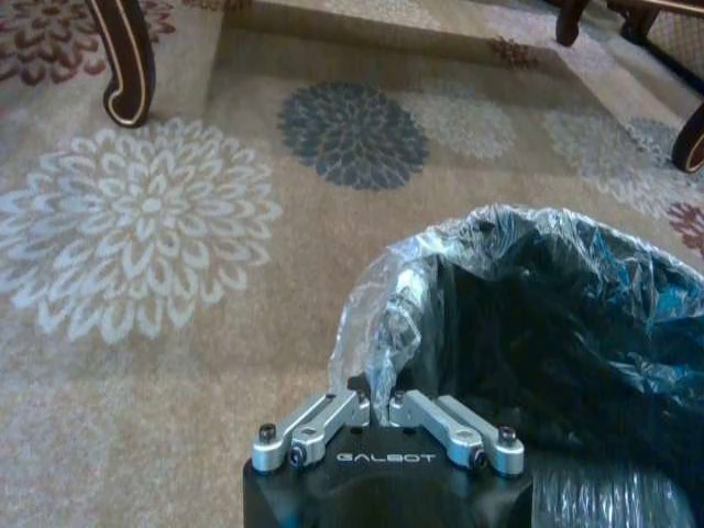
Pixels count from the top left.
Is it point (641, 97) or the curved table leg at pixel (127, 65) that's farther from the camera? Answer: point (641, 97)
What is the depth value of point (20, 132), in m? Answer: 0.663 metres
Does point (51, 450) appear closer to the camera than point (592, 376) in this picture? Answer: no
Of point (315, 178) and point (526, 23), which has the smaller depth? Answer: point (315, 178)
depth from camera for point (182, 284)
Use m. Answer: 0.549 metres
